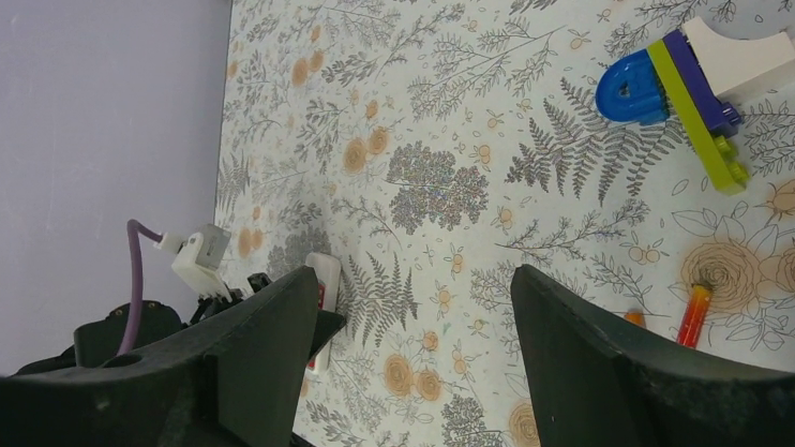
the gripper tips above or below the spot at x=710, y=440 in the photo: Above
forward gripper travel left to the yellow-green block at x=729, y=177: 9.0 centimetres
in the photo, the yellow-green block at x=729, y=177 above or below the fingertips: Above
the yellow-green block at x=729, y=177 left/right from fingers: Right 16.6 centimetres
